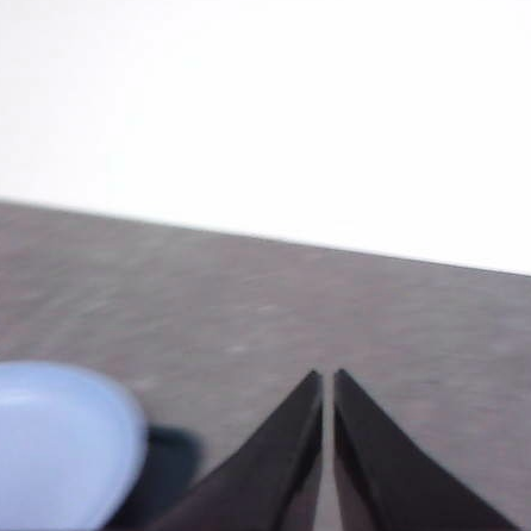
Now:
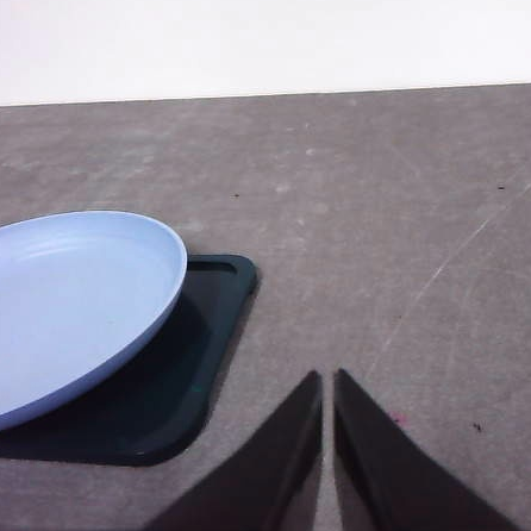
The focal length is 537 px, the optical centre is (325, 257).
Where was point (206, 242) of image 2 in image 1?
[158, 404]
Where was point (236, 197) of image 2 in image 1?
[191, 352]
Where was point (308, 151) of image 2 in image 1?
[266, 308]
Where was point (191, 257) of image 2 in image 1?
[141, 426]
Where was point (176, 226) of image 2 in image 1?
[128, 381]
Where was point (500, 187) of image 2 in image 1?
[432, 381]
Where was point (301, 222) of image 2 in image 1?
[251, 393]
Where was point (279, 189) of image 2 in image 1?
[233, 350]
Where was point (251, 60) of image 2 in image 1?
[224, 202]
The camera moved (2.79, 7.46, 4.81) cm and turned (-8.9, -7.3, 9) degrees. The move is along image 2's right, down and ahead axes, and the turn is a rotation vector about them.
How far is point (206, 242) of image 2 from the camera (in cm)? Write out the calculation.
In image 1: (158, 404)
Lens distortion: small
Without the rotation = (158, 404) rotated by (8.9, 7.3, -9) degrees = (251, 332)
Shift in y = 332 - 242 = 90 px
Pixels from centre = 332 - 257 = 75 px
Depth = (focal length * move down - pixels from centre * move ahead) / shift = (537 * 7.46 - 75 * 4.81) / 90 = (4006.02 - 360.75) / 90 = 3645.27 / 90 = 40.5 cm
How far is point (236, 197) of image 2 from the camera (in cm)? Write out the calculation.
In image 1: (191, 352)
Lens distortion: small
Without the rotation = (191, 352) rotated by (8.9, 7.3, -9) degrees = (273, 280)
Shift in y = 280 - 197 = 83 px
Pixels from centre = 280 - 257 = 23 px
Depth = (focal length * move down - pixels from centre * move ahead) / shift = (537 * 7.46 - 23 * 4.81) / 83 = (4006.02 - 110.63) / 83 = 3895.39 / 83 = 46.9 cm
